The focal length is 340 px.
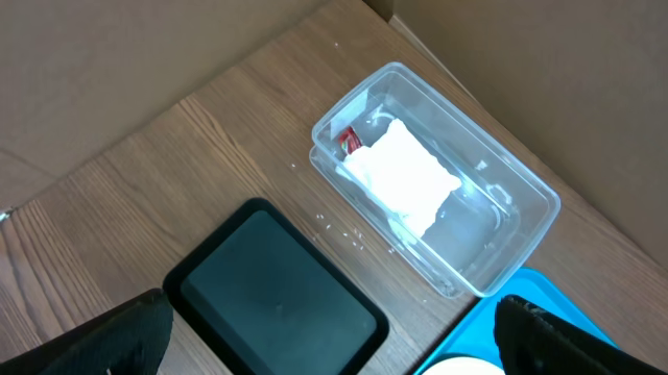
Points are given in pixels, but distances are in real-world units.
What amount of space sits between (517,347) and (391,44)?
0.65 metres

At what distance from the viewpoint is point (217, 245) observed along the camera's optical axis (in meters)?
0.50

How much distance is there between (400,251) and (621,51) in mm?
372

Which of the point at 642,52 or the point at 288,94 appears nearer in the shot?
the point at 642,52

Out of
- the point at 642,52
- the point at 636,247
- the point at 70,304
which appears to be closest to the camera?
the point at 642,52

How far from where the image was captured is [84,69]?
1.373ft

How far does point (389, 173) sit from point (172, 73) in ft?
1.22

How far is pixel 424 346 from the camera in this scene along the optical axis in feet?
1.58

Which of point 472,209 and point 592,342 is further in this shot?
point 472,209

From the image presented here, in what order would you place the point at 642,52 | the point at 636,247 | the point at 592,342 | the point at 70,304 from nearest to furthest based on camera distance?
the point at 592,342 < the point at 642,52 < the point at 70,304 < the point at 636,247

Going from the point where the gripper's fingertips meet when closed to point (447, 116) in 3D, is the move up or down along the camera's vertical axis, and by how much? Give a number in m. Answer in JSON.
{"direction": "up", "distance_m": 0.141}

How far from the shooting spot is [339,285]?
19.61 inches

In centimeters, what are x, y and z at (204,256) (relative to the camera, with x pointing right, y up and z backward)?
(-19.3, -10.0, -49.6)

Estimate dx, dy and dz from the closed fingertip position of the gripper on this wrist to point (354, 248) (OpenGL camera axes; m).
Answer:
(0.030, -0.058, -0.423)

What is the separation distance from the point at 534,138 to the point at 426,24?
277mm

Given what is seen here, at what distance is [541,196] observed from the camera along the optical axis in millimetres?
461

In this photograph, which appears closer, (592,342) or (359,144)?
(592,342)

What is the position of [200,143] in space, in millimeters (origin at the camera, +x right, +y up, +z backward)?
(-220, 74, -554)

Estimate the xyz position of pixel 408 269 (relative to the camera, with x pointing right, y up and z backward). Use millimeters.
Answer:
(111, -123, -515)

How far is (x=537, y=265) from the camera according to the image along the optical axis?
20.96 inches

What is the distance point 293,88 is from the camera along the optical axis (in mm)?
598

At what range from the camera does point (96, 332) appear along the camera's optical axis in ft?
0.22

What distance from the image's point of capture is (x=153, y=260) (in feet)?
1.61

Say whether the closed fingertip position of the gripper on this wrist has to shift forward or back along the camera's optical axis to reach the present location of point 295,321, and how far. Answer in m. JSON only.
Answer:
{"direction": "forward", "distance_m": 0.384}

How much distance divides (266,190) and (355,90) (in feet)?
0.67

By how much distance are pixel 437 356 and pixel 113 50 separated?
59.6cm

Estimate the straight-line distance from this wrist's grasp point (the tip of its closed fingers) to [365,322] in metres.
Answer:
0.42
